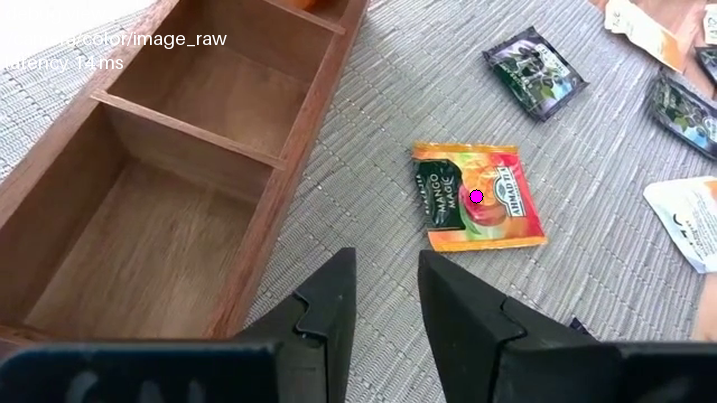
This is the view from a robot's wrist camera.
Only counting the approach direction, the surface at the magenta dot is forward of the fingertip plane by 9.7 cm.
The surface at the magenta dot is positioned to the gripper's right.
